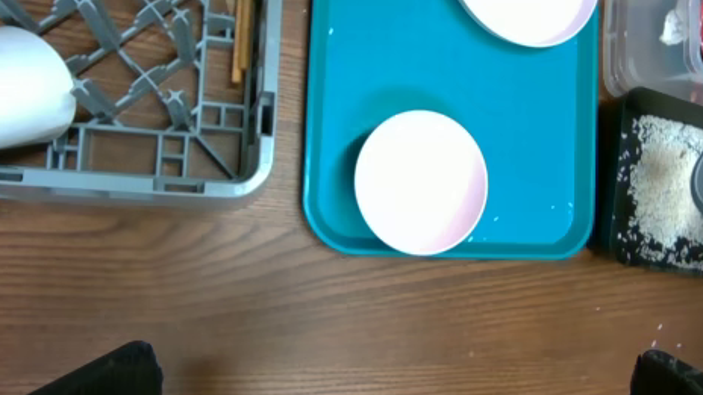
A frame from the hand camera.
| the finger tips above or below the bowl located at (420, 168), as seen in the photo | Below |
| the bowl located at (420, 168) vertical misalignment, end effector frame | 9.9 cm down |
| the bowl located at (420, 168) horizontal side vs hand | Right |
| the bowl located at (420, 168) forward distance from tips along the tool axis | 33.2 cm |
